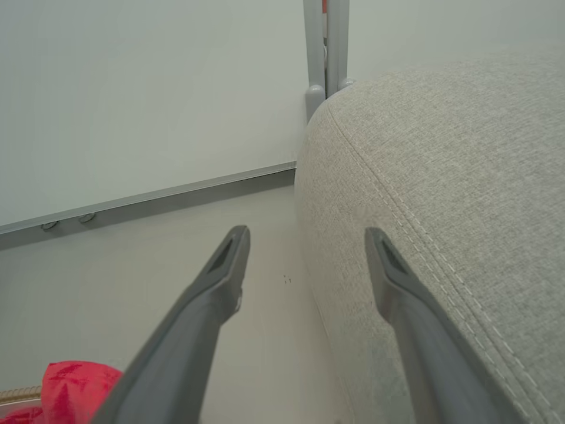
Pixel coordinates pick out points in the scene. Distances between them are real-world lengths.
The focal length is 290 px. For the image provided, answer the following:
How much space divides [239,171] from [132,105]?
0.772 feet

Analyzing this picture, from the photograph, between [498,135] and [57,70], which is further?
[57,70]

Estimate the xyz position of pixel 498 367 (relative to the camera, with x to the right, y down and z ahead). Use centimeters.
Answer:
(8.6, 6.2, 10.3)

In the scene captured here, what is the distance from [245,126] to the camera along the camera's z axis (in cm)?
59.9

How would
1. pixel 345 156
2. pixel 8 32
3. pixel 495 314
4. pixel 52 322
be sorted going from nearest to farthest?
pixel 495 314 < pixel 345 156 < pixel 8 32 < pixel 52 322

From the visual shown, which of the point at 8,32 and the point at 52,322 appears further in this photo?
the point at 52,322

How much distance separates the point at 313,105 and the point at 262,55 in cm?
13.2

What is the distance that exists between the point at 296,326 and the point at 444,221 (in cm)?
37.2

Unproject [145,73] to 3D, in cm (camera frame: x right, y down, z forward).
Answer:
(-23.2, -23.5, 51.0)

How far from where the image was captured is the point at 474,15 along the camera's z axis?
53.4 centimetres

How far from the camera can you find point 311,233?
281 millimetres

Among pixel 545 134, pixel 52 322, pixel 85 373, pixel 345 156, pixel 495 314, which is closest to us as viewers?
pixel 495 314

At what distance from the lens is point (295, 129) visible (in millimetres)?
623

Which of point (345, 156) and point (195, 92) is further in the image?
point (195, 92)

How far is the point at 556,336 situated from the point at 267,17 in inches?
21.87

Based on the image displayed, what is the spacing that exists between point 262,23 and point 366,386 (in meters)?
0.54

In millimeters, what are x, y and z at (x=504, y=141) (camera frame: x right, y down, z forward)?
(132, -43, 163)

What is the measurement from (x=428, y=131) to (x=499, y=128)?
4.2 centimetres

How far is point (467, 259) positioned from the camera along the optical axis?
0.427 ft

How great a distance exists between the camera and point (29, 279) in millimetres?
617

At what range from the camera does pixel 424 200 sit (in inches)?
6.37

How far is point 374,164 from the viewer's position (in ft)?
0.67

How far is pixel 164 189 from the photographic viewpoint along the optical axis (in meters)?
0.65
